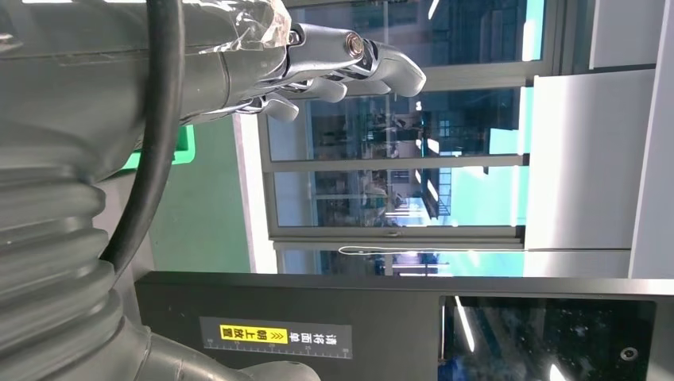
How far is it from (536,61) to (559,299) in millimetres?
2243

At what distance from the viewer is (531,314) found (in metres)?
0.391

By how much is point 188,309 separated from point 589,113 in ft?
7.818

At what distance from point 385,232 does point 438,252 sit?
41.5cm

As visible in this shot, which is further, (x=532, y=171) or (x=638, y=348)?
(x=532, y=171)

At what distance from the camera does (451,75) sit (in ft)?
7.519

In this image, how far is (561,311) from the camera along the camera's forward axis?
385 millimetres

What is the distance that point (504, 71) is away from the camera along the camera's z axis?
2.206 m

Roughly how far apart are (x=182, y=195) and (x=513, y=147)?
2260 millimetres

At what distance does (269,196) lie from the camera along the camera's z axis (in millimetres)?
2843

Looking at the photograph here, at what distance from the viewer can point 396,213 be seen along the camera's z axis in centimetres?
260.5

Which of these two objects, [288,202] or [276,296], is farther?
[288,202]

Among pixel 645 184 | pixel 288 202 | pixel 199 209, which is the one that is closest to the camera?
pixel 199 209

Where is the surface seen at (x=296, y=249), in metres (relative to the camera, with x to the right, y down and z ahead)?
(-0.331, 0.478, 2.863)

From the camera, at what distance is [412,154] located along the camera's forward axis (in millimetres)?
2489

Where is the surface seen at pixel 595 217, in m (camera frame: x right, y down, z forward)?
(1.600, 0.160, 2.106)

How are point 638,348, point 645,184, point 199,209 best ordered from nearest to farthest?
1. point 638,348
2. point 199,209
3. point 645,184

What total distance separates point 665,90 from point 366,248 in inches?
79.50

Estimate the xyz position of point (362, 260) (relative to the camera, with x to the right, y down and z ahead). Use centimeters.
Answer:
(20.4, 53.9, 270.4)

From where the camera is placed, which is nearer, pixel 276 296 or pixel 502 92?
pixel 276 296

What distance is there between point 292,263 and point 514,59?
221.5cm

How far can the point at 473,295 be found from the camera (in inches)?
15.68

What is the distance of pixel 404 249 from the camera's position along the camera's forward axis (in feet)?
8.537
